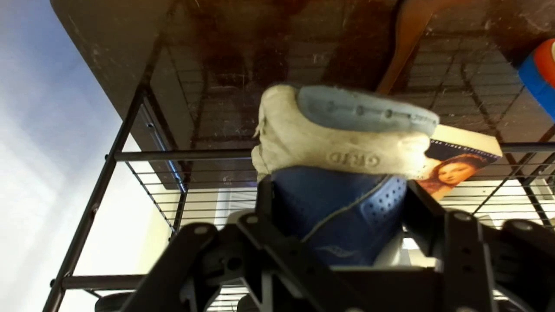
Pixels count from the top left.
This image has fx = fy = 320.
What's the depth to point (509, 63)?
49.7 cm.
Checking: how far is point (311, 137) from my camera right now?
14.0 cm.
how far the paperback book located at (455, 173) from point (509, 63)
21.9 cm.
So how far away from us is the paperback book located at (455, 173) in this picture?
42.9 cm.
